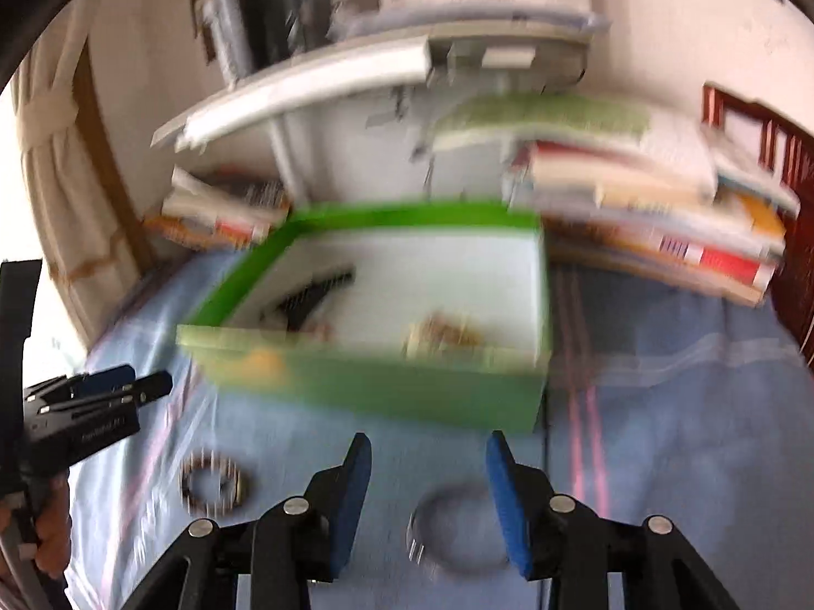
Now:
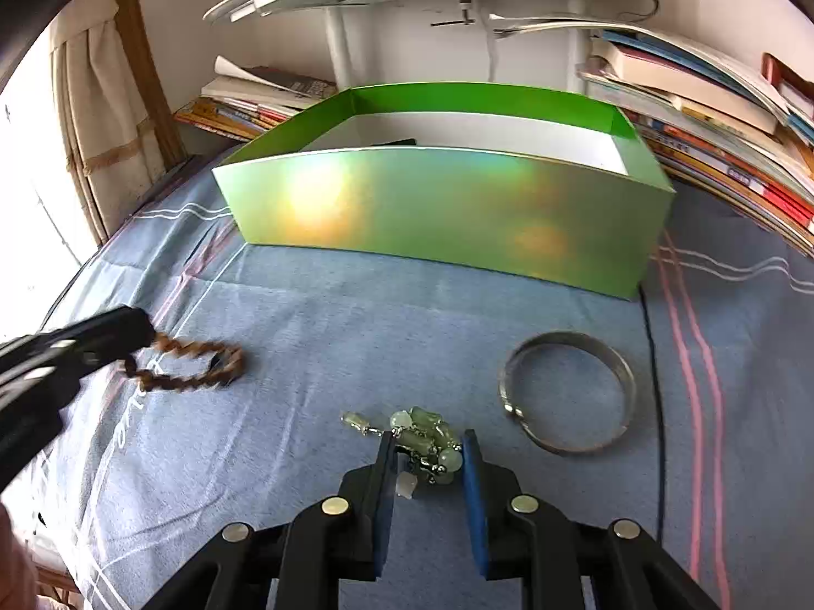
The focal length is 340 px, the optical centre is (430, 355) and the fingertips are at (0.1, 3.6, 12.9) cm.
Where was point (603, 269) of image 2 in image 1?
[500, 419]
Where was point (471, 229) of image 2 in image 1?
[385, 398]
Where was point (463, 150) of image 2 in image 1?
[375, 347]
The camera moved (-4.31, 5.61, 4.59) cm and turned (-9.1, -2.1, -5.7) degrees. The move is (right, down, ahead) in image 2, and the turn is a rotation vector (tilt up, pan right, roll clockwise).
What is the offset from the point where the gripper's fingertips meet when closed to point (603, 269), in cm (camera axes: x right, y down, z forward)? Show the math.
Same point in image 1: (500, 419)
Lens distortion: too large to triangulate
Depth ≈ 15.6 cm
Right of the camera ≈ 8.9 cm
Down from the camera ≈ -4.5 cm
From the fingertips = (right, down, depth) - fingertips = (8.9, -4.5, 15.6) - (0.1, 3.6, 12.9) = (8.8, -8.1, 2.7) cm
Between the fingers? no
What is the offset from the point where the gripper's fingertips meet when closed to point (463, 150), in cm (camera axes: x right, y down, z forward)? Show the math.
Same point in image 1: (375, 347)
Lens distortion: too large to triangulate
Depth ≈ 12.8 cm
Right of the camera ≈ 1.4 cm
Down from the camera ≈ -9.0 cm
From the fingertips = (right, down, depth) - fingertips = (1.4, -9.0, 12.8) - (0.1, 3.6, 12.9) = (1.3, -12.6, -0.1) cm
Between the fingers? no
